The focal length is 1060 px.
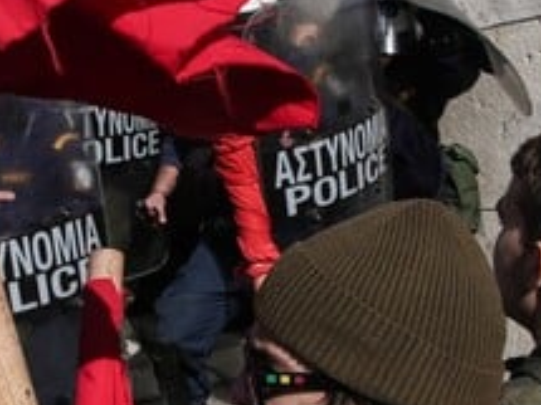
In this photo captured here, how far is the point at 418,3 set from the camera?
4.04 meters

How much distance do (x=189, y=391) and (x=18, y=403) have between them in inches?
110

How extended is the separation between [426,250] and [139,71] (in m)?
0.42

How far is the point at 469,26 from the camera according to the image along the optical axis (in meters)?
4.12

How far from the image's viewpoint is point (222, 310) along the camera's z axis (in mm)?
4013

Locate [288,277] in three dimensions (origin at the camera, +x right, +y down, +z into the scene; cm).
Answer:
(2, 9, 132)

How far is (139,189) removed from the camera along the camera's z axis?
3892 mm

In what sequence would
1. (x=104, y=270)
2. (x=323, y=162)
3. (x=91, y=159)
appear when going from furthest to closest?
(x=323, y=162) → (x=91, y=159) → (x=104, y=270)

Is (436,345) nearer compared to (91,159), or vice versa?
(436,345)

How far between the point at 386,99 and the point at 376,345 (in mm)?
2748

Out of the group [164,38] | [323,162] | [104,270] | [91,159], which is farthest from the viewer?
[323,162]

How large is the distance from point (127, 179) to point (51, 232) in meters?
0.95

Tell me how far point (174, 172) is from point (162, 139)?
133mm

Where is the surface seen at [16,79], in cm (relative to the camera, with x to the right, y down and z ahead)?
(-33, -16, 134)

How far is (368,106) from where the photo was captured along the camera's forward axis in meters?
3.79

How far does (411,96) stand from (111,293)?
3068 mm

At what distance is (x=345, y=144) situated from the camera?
377cm

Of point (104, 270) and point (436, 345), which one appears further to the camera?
point (104, 270)

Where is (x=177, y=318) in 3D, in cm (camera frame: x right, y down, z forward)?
(-35, 43, 391)

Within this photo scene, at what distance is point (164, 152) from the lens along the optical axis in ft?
12.8

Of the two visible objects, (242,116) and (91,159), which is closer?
(242,116)

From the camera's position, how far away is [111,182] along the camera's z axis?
3.79m

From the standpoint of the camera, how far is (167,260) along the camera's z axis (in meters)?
4.05
